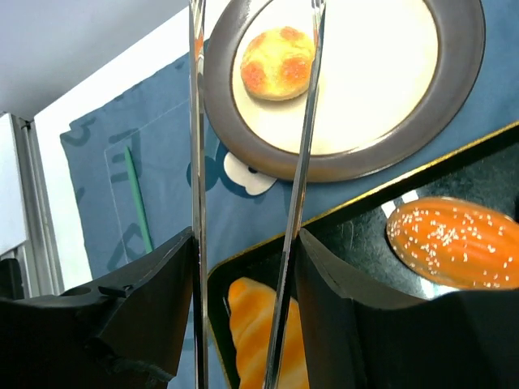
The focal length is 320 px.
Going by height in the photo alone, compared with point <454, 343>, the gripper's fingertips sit higher.
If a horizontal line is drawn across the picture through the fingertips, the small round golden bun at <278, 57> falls above it.
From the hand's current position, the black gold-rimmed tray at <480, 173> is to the right.
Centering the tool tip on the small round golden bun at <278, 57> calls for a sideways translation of 2.0 centimetres to the right.
